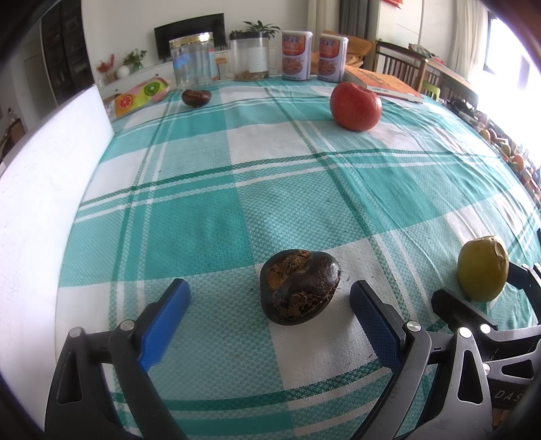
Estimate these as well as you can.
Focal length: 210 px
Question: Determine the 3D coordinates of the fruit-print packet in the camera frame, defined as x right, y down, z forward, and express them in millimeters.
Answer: [-250, -254, 295]

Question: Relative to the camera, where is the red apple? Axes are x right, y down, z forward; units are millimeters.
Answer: [99, -134, 197]

